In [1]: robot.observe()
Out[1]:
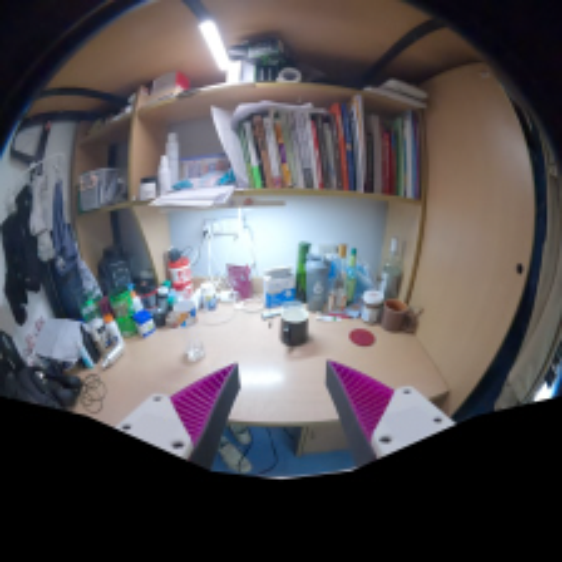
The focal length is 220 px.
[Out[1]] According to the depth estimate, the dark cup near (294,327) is 67.1 centimeters from the camera.
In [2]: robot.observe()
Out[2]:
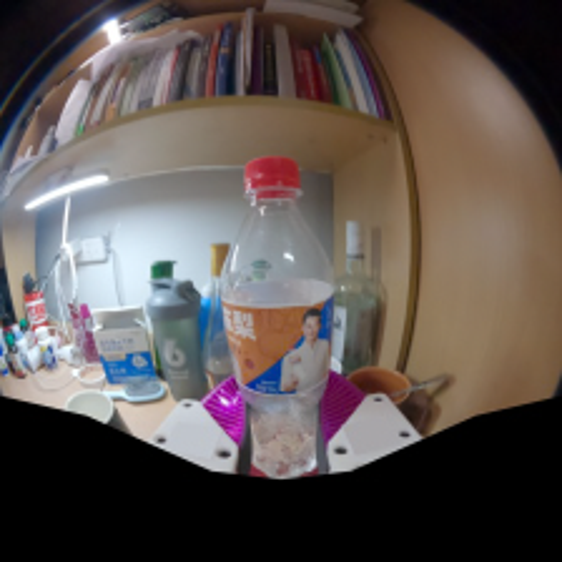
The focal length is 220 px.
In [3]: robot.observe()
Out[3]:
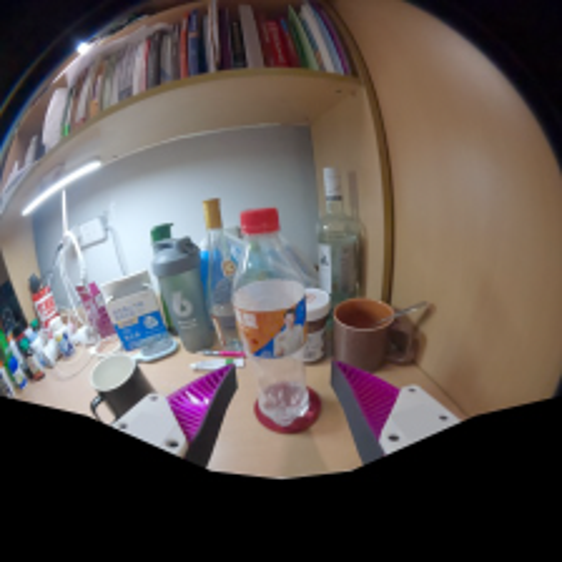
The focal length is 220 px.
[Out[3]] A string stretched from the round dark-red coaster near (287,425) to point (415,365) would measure 23.8 centimeters.
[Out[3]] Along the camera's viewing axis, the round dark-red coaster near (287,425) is 24.1 centimeters out.
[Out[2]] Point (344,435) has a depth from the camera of 6.4 centimeters.
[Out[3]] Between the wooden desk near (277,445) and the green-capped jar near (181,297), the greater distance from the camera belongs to the green-capped jar.
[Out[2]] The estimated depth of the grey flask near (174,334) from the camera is 30.0 centimeters.
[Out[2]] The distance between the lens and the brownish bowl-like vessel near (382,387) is 30.2 centimeters.
